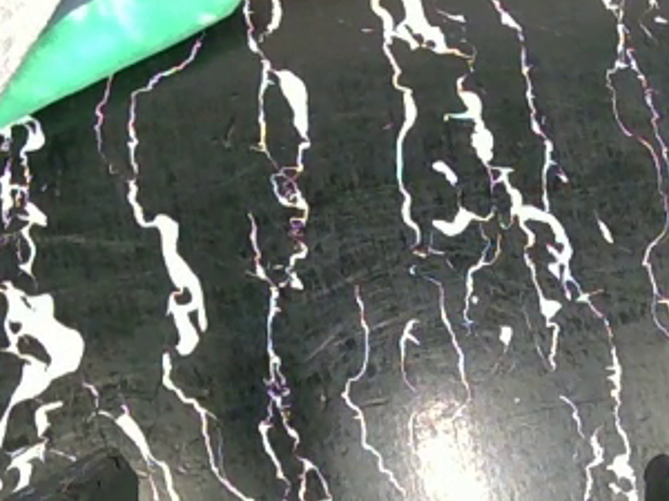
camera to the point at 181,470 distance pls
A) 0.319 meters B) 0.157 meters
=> A)
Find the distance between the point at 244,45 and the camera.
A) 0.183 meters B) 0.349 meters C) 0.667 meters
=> B)
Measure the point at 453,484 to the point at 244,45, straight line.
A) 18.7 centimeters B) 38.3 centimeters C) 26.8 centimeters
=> A)
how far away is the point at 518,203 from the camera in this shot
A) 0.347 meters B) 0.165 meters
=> A)
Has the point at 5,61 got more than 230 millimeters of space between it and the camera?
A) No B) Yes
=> B)
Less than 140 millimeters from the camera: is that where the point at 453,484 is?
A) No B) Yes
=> A)
